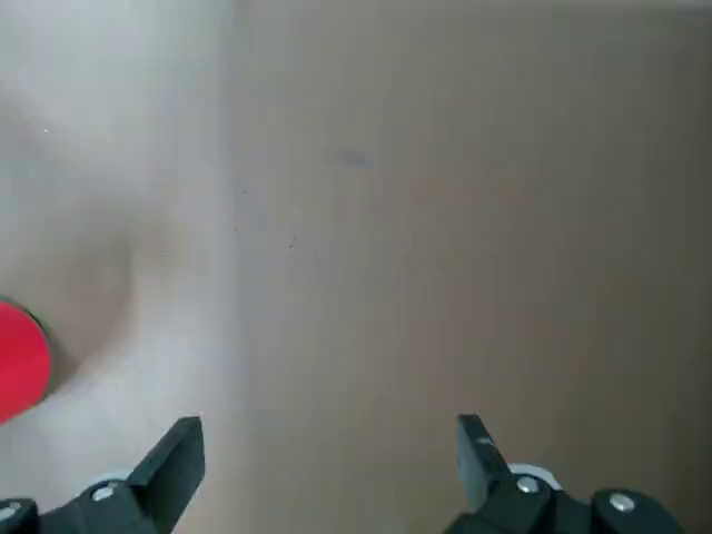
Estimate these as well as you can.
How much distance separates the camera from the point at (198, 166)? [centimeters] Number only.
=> 62.3
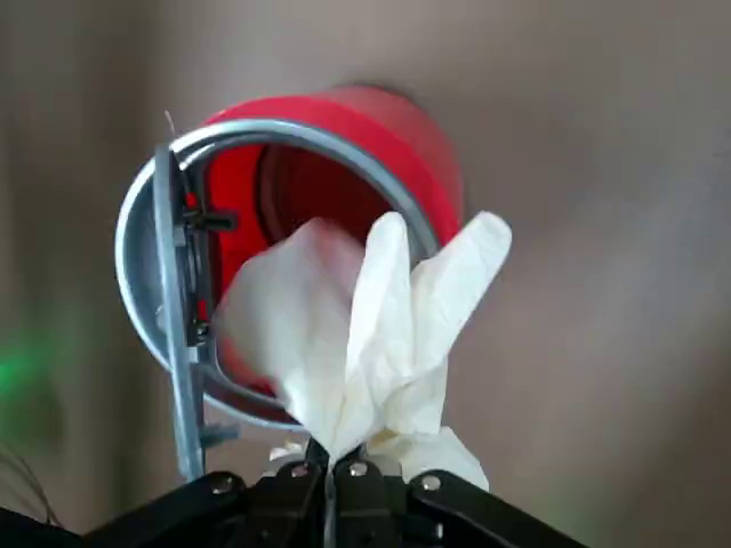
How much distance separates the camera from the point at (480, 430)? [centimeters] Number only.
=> 47.8
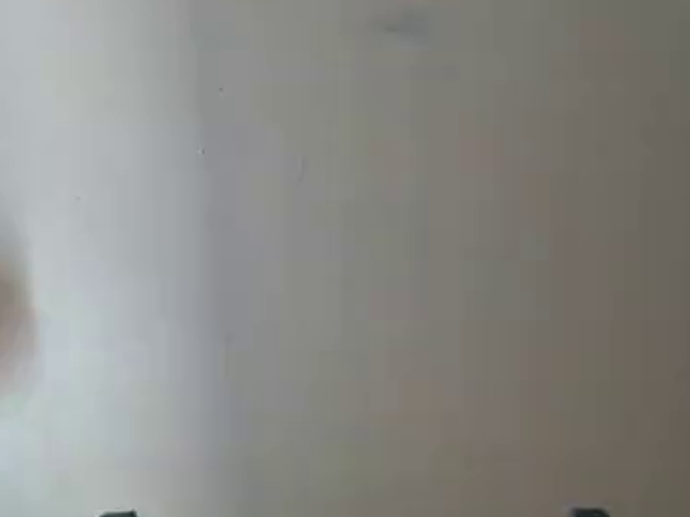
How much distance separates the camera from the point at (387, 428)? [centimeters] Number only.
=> 64.6
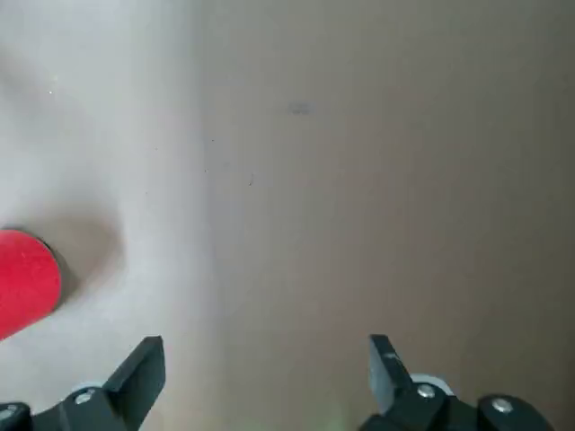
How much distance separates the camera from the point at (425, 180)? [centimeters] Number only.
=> 61.4
